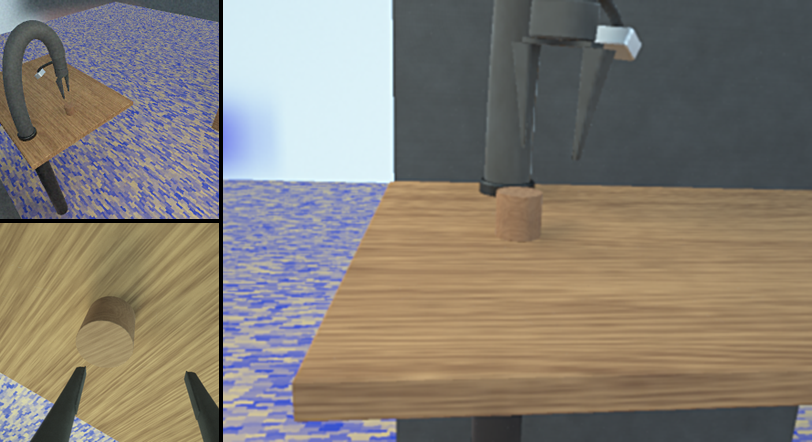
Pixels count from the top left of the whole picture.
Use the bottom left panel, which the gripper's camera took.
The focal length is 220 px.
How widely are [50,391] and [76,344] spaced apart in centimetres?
15.1

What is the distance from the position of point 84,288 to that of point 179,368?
15.2 cm

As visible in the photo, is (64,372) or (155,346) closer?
(155,346)

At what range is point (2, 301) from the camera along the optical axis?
0.253 meters

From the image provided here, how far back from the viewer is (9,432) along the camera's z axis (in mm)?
1936

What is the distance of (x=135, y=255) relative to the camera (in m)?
0.205

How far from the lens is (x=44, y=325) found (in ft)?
0.861

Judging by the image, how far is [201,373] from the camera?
271 millimetres

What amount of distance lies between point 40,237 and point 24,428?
6.544 feet

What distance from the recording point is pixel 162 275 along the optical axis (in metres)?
0.212

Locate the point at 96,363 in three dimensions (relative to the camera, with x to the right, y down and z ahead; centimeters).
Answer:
(-1.3, 3.0, 21.4)

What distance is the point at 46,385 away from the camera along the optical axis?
1.043 ft

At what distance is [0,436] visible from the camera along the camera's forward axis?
1.979m

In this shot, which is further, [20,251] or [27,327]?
[27,327]

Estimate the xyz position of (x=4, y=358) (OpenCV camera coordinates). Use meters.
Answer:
(-0.139, 0.034, 0.299)

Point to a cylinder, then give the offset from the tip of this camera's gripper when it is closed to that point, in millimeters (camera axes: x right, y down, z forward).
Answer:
(107,333), offset (-20, -27, 42)

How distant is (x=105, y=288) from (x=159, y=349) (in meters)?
0.098
